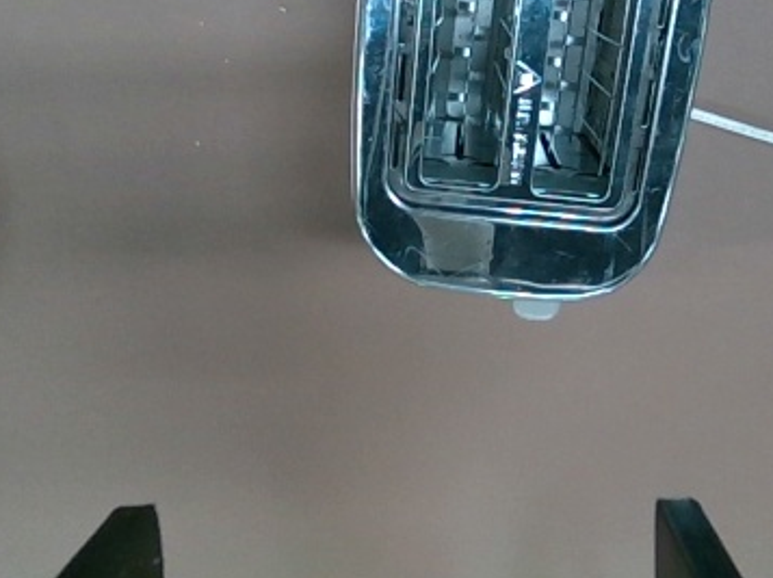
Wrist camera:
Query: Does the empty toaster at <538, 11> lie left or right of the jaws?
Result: right
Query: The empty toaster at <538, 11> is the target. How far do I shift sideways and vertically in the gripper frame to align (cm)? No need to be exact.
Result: 5 centimetres right, 12 centimetres up
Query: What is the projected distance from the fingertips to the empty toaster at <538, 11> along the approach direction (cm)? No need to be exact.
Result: 23 centimetres
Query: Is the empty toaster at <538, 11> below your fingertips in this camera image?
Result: no
